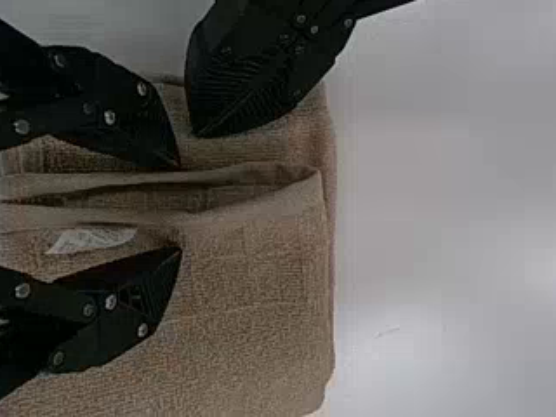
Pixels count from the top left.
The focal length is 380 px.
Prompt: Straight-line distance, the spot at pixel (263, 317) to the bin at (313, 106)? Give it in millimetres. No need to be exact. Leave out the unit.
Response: bin not found

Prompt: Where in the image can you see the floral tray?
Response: not in the image

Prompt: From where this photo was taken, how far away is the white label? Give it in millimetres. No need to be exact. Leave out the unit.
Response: 196

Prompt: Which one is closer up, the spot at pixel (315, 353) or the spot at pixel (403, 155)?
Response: spot at pixel (315, 353)

